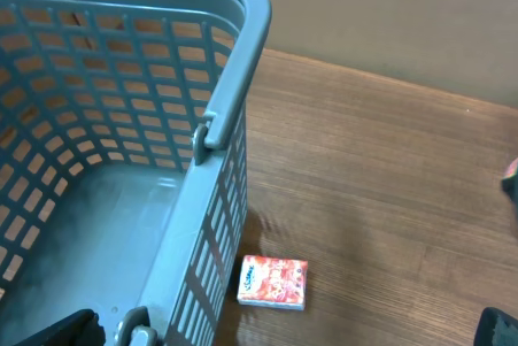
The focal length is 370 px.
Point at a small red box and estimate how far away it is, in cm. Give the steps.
Pixel: (272, 276)
Edge pixels: (240, 279), (304, 285)
Apparent span = sqrt((304 - 240)**2 + (285 - 279)**2) = 64 px
Actual span ~ 7.1 cm
Distance = focal length * actual span / apparent span = 370 * 7.1 / 64 = 41.0 cm
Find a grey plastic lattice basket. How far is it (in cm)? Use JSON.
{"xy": [84, 208], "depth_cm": 45.7}
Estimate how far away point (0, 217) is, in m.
0.391
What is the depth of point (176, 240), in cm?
17.0
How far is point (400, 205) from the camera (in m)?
0.490
